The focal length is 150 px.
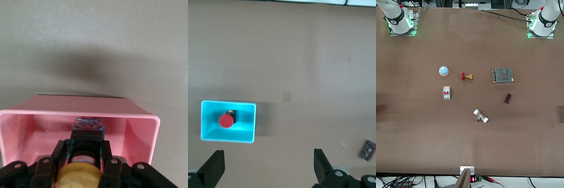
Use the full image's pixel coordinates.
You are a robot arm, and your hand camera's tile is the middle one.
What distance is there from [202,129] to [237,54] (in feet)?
0.77

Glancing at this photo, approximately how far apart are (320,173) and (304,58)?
384 millimetres

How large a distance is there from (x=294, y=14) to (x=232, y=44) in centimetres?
20.7

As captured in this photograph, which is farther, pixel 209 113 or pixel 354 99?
pixel 354 99

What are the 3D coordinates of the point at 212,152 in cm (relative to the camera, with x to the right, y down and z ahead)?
(-22.2, 18.8, 47.7)

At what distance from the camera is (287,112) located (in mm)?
478

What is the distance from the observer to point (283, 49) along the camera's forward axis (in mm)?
460

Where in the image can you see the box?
(227, 103)

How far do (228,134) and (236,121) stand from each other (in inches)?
1.72

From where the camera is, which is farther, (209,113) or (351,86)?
(351,86)

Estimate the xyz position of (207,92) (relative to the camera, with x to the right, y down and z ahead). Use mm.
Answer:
(-229, -5, 461)

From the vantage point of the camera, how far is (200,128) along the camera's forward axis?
1.539 ft

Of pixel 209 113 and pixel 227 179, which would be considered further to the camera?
pixel 227 179

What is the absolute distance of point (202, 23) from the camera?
1.450ft

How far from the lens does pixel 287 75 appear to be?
1.535 feet

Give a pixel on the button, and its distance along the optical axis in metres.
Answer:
(225, 120), 0.395 metres

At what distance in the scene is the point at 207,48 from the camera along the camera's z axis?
1.473 ft

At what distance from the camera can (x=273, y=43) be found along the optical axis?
457 mm

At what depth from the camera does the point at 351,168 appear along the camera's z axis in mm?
504
